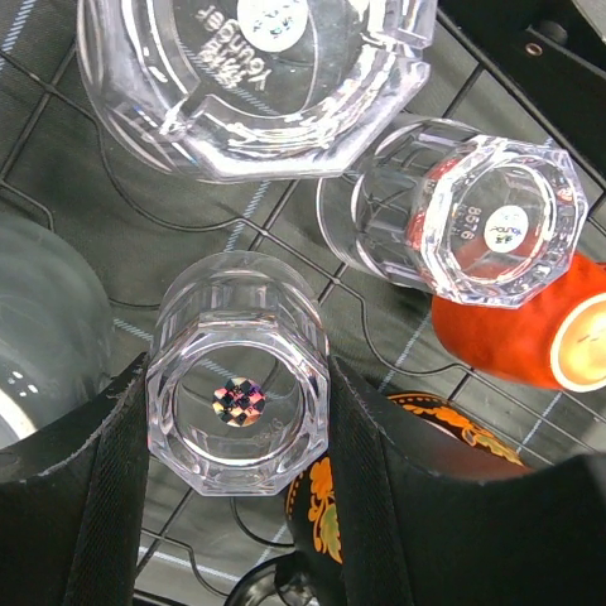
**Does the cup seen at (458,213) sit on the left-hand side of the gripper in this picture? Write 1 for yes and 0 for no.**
0

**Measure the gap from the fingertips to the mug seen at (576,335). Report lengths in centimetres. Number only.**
11.8

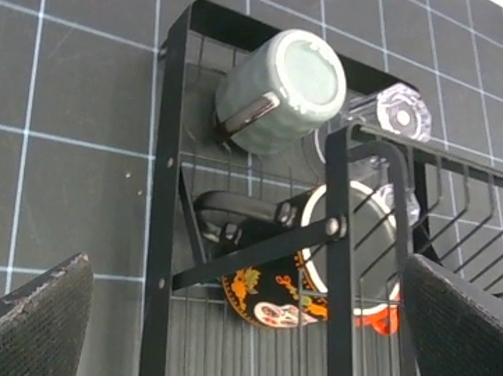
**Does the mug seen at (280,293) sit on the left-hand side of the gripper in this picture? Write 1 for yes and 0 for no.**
0

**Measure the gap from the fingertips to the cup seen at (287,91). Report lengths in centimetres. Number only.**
30.7

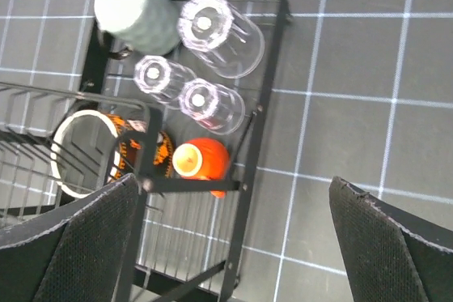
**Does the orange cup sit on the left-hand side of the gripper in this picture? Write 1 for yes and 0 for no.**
1

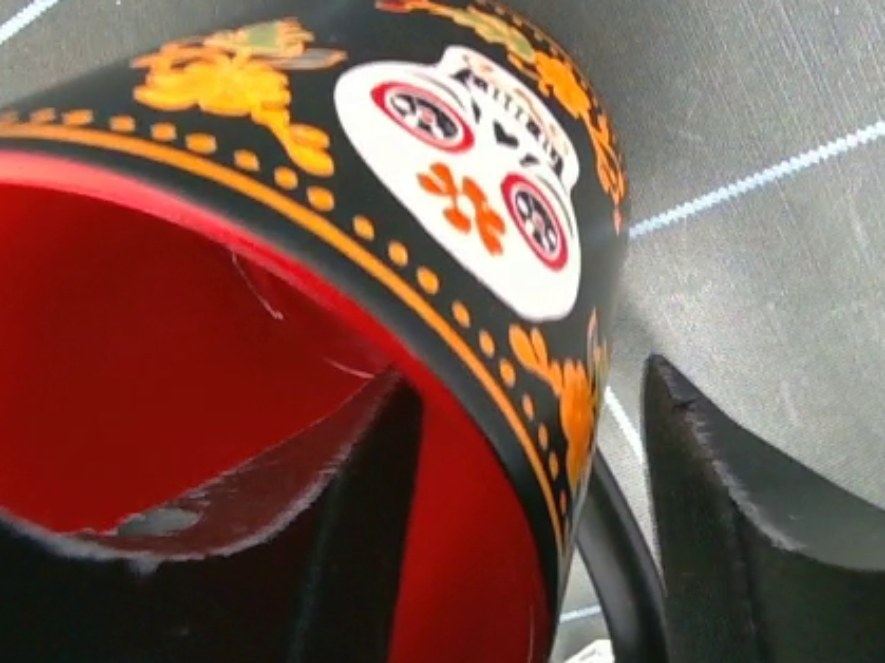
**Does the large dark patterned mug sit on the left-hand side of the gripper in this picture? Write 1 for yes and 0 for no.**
1

